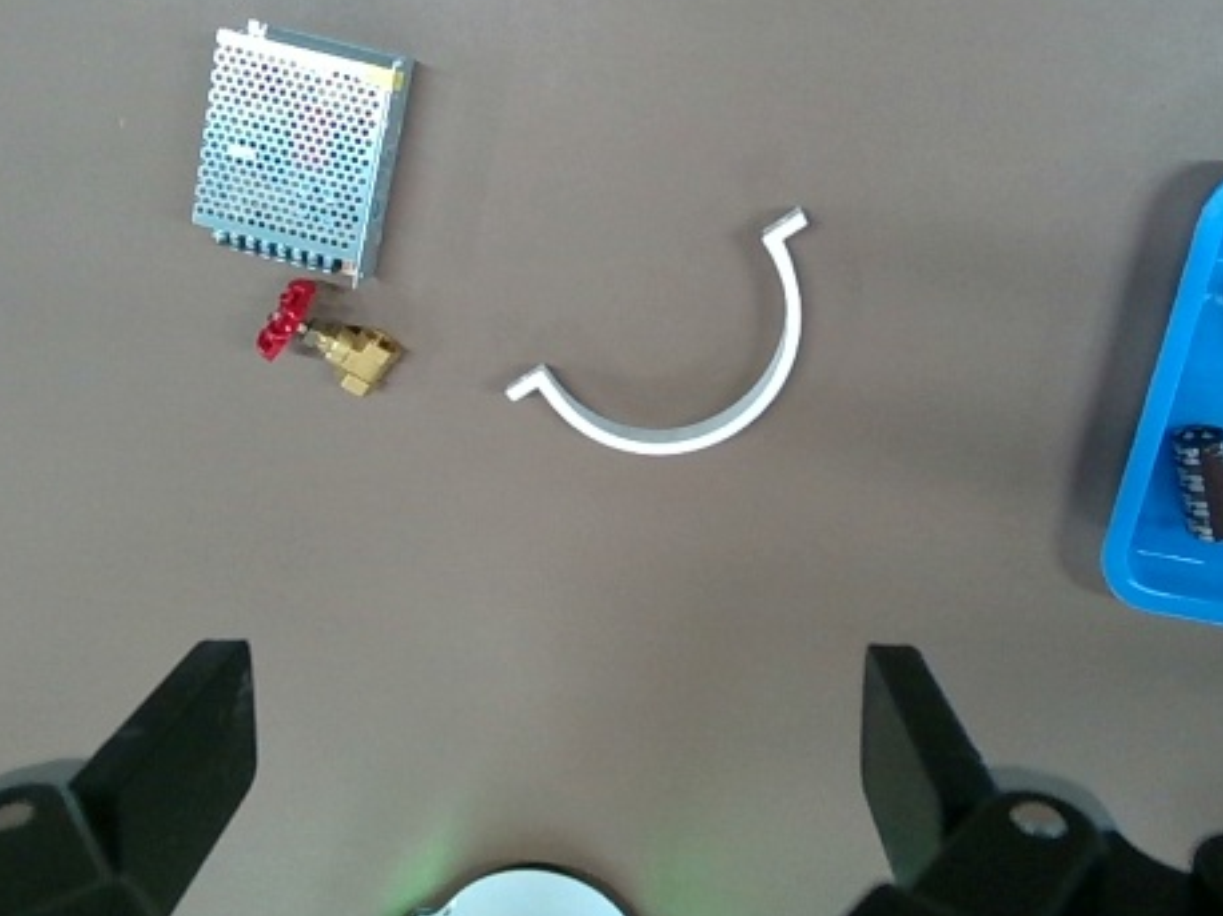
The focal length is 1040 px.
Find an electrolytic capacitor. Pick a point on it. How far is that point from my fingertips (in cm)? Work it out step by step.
Where the fingertips would meet: pixel (557, 701), depth ≈ 16.4 cm
Electrolytic capacitor: pixel (1197, 447), depth ≈ 57.9 cm
Forward = object depth - fingertip depth = 57.9 - 16.4 = 41.5 cm
Right of the fingertips ≈ 33.4 cm
Down from the fingertips ≈ 1.5 cm
Total distance = √(forward² + right² + down²) = √(41.5² + 33.4² + 1.5²) = 53.3 cm
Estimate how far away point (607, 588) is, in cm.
65.2
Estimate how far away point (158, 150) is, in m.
0.61
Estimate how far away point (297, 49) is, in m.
0.56
